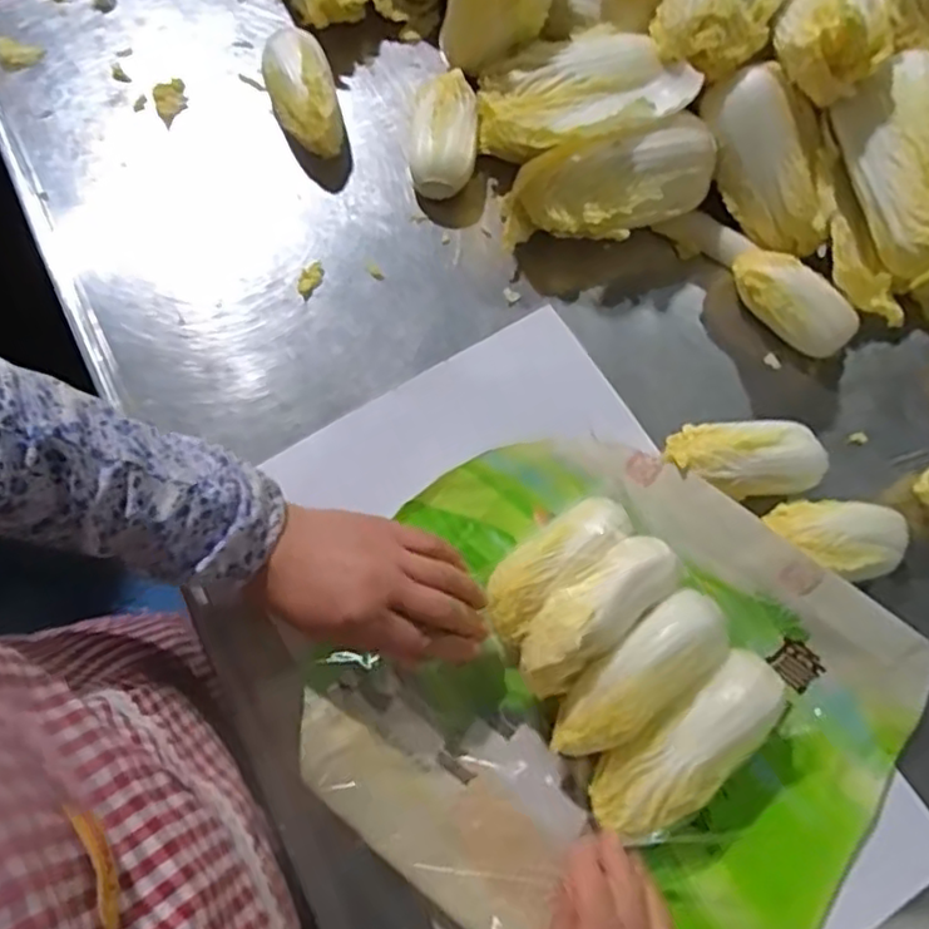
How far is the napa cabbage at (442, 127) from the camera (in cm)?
61.2
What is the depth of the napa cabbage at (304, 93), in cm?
62.5
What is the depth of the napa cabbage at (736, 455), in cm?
51.9
